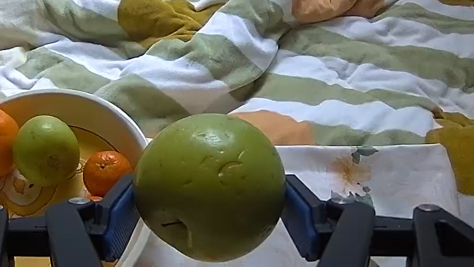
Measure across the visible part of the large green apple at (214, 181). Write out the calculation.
Actual span ~ 4.7 cm
Opposite edges: (169, 244), (254, 126)
Span in pixels = sqrt((254 - 169)**2 + (244 - 126)**2) = 145 px
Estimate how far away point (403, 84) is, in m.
0.602
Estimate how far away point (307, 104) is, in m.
0.574
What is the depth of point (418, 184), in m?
0.281
